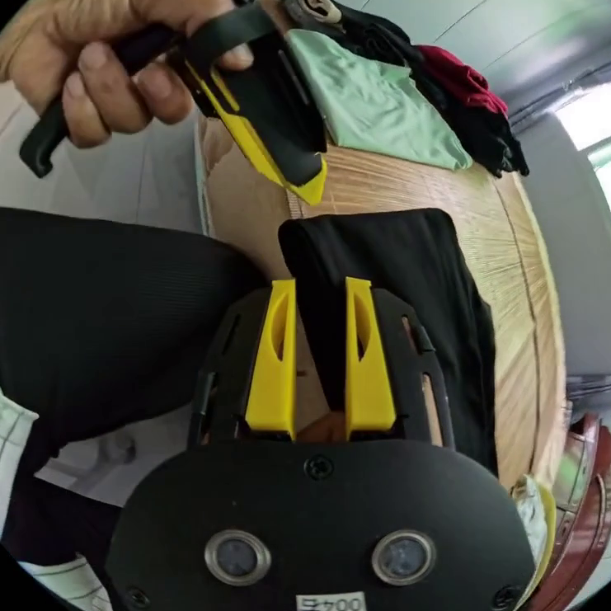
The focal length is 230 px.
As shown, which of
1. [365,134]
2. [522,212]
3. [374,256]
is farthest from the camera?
[522,212]

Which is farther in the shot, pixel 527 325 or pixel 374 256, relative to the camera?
pixel 527 325

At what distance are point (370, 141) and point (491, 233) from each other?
433 mm

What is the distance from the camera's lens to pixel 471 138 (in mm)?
457

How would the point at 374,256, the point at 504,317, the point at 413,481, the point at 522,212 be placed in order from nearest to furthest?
the point at 413,481
the point at 374,256
the point at 504,317
the point at 522,212

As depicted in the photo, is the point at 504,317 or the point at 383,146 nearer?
the point at 383,146

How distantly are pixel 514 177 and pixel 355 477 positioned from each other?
169.4 cm

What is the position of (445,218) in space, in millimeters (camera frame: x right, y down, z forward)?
(194, -119, 268)

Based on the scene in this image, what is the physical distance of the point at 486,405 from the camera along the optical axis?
278 mm

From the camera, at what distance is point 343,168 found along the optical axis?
0.825 ft

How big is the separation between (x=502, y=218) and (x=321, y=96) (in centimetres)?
67.9

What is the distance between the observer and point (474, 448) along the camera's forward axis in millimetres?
254

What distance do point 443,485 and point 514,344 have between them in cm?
65.1

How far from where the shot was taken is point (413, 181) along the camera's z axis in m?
0.32

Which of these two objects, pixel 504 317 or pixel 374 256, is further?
pixel 504 317

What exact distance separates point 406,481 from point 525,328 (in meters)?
0.80

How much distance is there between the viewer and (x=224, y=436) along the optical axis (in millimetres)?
59

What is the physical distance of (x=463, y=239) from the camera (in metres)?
0.37

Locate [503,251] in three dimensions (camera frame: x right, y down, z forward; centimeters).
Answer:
(55.0, -14.6, 48.0)

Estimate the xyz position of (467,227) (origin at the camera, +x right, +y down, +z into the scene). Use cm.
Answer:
(33.7, -15.9, 38.7)

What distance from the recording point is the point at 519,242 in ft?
1.96

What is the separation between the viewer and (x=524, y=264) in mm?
590

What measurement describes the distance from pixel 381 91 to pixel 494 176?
0.63m
